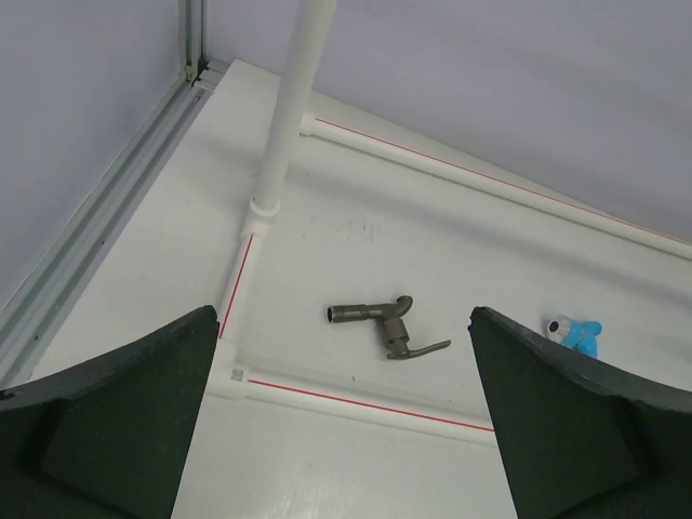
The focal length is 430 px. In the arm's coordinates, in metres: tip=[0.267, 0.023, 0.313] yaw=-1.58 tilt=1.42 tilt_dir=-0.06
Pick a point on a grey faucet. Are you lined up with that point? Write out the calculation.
Grey faucet: at (378, 320)
Where the gripper would land if it went straight down: (251, 438)
Error right in the picture ≈ 0.132 m
Error up in the picture ≈ 0.135 m
Picture right, in the arm's axes = (cos(yaw), sin(yaw)) = (cos(-1.58), sin(-1.58)) = (-0.009, -1.000)
Picture up, in the arm's axes = (-sin(yaw), cos(yaw)) = (1.000, -0.009)
Move = error right · picture right + error up · picture up = 0.132 · (-0.009, -1.000) + 0.135 · (1.000, -0.009) = (0.134, -0.133) m
Goal = tip + move = (0.267, 0.023) + (0.134, -0.133) = (0.401, -0.110) m
Distance to move = √(0.134² + (-0.133)²) = 0.189 m
Lined up (within 0.02 m)? 0.189 ≥ 0.02, so no
